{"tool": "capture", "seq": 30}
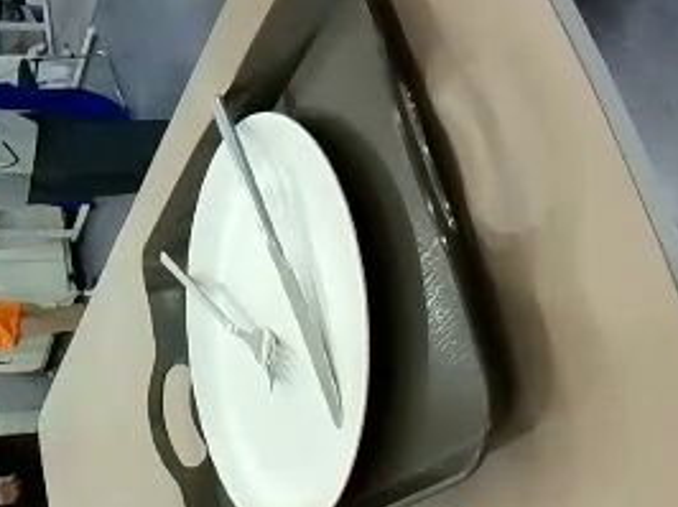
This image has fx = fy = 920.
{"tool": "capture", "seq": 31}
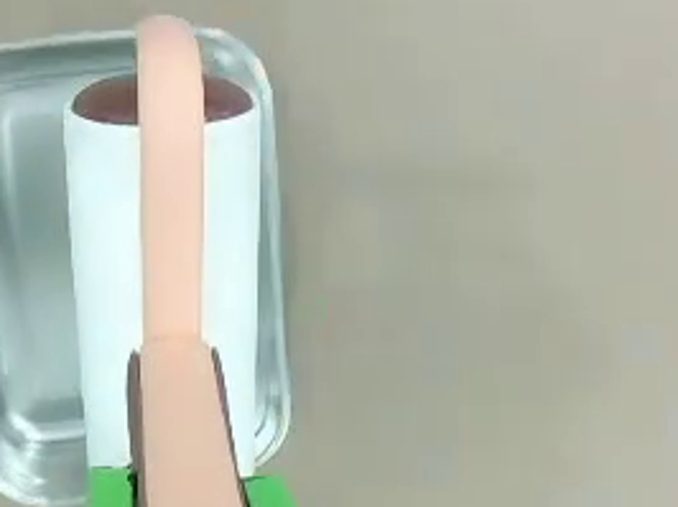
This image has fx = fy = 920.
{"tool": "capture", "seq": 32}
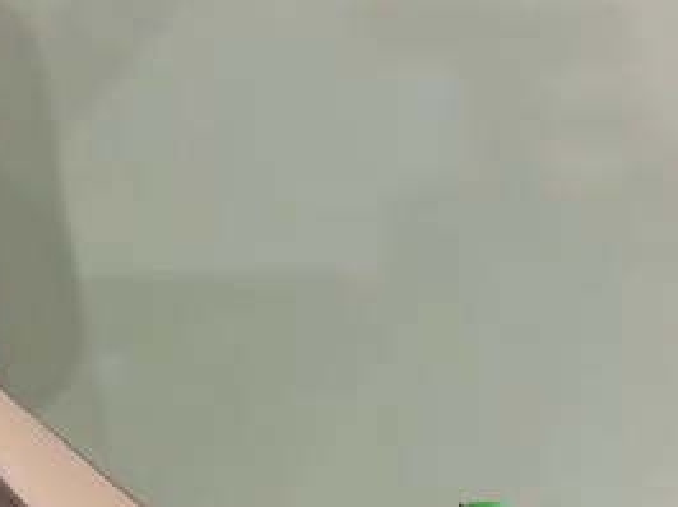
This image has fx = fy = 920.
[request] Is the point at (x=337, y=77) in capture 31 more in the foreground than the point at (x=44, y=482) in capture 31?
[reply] No
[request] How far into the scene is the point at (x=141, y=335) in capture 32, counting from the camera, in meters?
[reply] 0.277 m
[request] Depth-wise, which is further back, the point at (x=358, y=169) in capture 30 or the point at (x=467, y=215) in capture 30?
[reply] The point at (x=358, y=169) in capture 30
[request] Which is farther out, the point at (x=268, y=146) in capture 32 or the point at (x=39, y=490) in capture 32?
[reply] The point at (x=268, y=146) in capture 32
